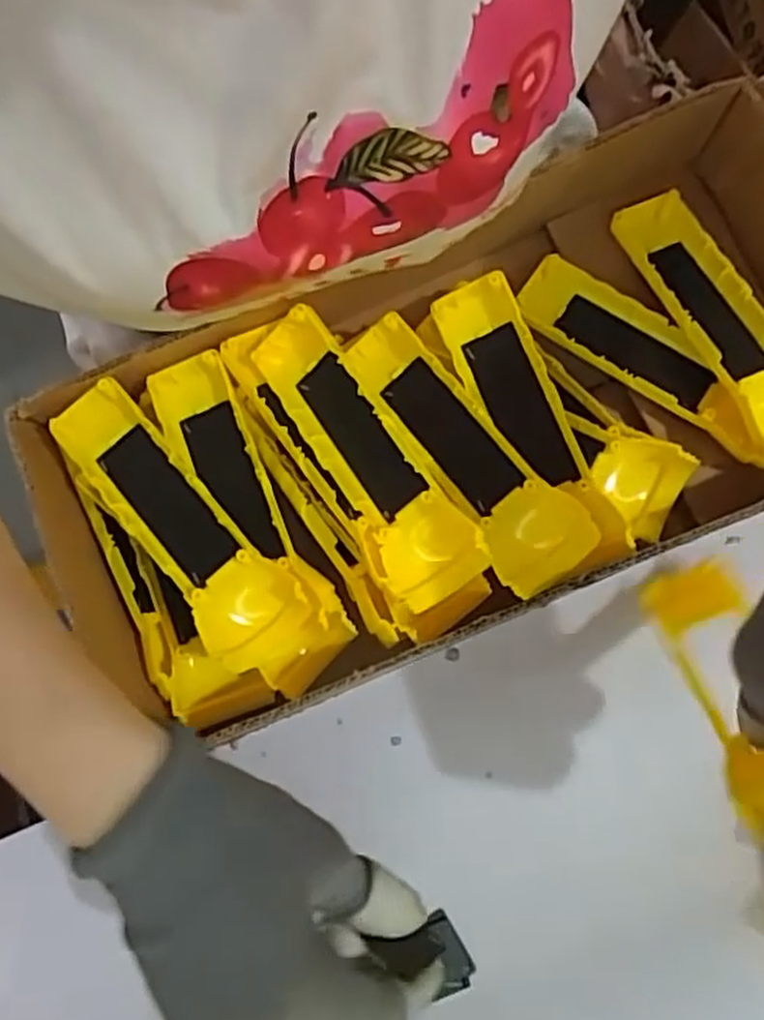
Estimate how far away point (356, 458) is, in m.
0.37
